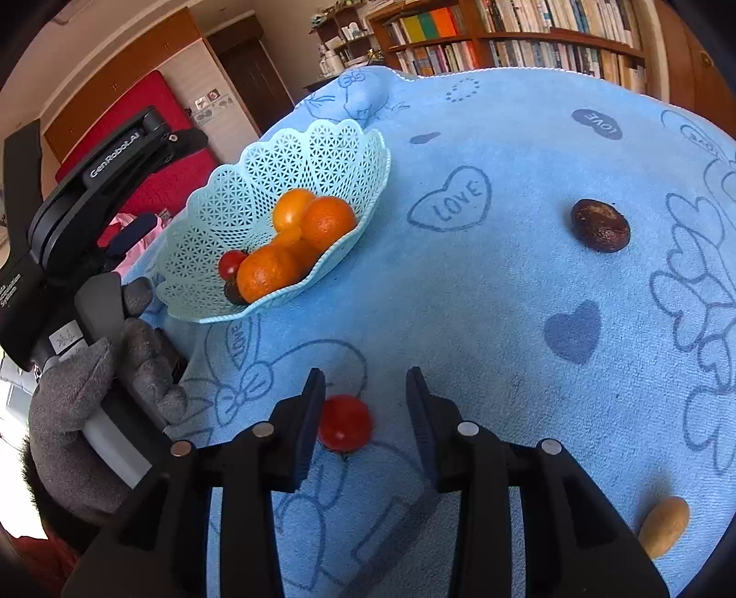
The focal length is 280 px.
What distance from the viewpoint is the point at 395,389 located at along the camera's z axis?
0.132 meters

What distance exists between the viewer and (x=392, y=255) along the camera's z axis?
183 millimetres

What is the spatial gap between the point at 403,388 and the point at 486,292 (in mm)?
67

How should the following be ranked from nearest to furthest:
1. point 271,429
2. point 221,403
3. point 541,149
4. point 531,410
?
point 271,429, point 531,410, point 221,403, point 541,149

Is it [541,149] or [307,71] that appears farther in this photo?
[307,71]

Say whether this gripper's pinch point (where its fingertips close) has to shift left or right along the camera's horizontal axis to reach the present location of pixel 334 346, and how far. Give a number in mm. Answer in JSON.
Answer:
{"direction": "left", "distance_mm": 19}

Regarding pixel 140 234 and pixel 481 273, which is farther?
pixel 140 234

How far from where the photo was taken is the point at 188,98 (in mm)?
2185

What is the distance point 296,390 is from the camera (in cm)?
15.1

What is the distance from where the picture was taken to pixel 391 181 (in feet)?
0.765

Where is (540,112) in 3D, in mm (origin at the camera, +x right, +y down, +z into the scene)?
(204, -222, 226)

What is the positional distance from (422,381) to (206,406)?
0.149m

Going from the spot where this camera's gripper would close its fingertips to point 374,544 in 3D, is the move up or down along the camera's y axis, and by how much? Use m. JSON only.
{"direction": "down", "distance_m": 0.066}

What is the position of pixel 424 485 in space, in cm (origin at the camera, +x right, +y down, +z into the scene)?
(2.5, 7.7, 10.0)

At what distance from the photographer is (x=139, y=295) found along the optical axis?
0.126 meters

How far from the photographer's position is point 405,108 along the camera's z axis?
343mm

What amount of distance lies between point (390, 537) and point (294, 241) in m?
0.178

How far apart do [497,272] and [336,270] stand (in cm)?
10.6

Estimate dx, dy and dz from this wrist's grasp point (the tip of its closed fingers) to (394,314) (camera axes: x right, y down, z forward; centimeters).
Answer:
(1.5, -3.0, 2.8)

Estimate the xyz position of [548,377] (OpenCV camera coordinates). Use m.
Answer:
(0.083, 0.034, 0.106)

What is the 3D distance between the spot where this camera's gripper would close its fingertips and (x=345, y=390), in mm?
18

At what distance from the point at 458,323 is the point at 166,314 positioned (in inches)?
10.51

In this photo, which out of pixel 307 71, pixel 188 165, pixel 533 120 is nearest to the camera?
pixel 533 120

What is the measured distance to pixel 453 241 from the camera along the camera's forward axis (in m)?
0.172

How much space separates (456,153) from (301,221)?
0.159 meters

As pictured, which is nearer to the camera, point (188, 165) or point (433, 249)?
point (433, 249)

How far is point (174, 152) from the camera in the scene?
11.3 centimetres
